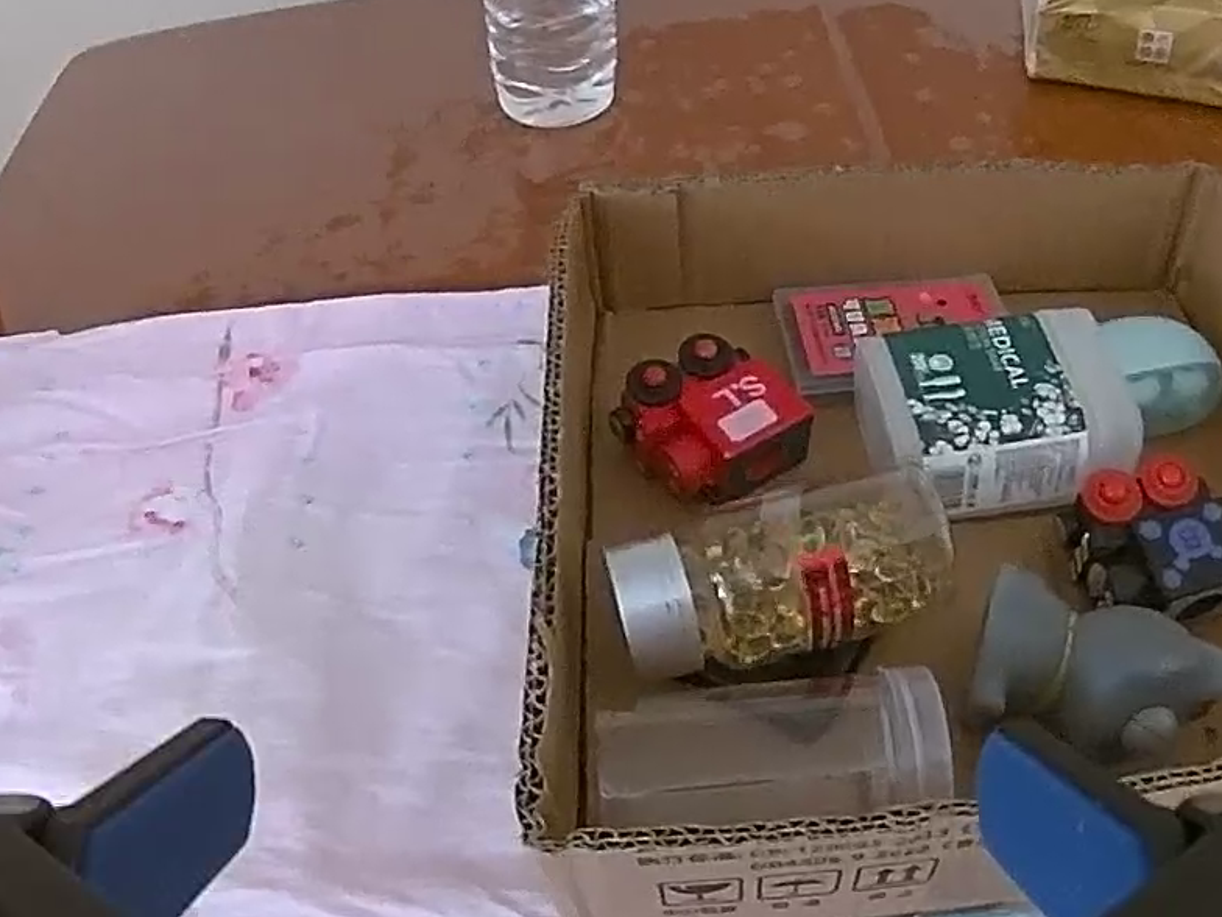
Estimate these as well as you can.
Question: Would the pink floral cloth seen at (270, 518) sit on the left once the photo is rotated through 180 degrees?
Answer: no

Question: If the camera turned away from the grey toy by mistake, from which edge of the view would the grey toy leave, right or left?
Answer: right

Question: Which side, left or right, should the arm veer to deliberately nudge the grey toy?
Answer: right

